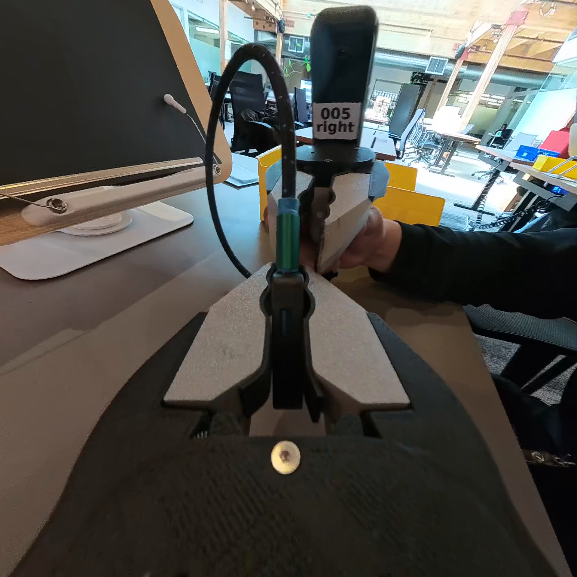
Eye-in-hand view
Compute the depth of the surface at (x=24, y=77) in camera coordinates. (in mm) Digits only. 186
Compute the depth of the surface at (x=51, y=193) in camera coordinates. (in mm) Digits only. 193
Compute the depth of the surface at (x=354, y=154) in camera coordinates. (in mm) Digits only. 200
